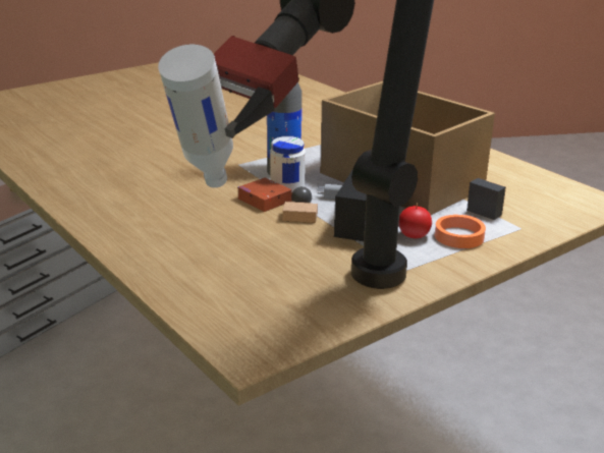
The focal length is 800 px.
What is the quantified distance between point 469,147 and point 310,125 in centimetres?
55.3

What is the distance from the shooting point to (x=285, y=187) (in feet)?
5.42

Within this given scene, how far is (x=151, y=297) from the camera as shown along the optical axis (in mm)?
1323

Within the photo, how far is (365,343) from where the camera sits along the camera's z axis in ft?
4.11

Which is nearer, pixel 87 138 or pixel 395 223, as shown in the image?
pixel 395 223

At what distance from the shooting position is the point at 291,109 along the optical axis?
5.555ft

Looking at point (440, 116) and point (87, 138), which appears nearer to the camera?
point (440, 116)

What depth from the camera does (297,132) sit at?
5.670 feet

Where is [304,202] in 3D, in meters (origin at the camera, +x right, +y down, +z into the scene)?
(0.004, -0.049, 1.607)

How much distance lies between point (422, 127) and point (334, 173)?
22.3 cm

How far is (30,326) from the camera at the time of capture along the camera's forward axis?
272.9 cm

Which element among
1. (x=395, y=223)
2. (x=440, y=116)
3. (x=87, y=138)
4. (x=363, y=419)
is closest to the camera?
(x=395, y=223)

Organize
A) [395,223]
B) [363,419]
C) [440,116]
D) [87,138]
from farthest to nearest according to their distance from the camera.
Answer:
[363,419]
[87,138]
[440,116]
[395,223]

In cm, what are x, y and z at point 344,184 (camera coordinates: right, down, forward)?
(8.1, -7.9, 152.5)

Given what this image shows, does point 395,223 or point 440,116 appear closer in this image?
point 395,223

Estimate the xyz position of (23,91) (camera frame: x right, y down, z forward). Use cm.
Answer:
(-79.7, -38.8, 229.6)

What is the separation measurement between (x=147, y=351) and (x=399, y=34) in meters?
1.80

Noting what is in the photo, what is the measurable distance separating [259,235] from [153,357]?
1305mm

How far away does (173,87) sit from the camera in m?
0.91

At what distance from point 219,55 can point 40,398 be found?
177.3cm

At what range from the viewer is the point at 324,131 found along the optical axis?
1737 mm

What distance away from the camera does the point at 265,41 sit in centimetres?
105.6

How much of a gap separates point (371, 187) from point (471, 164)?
43.5 centimetres
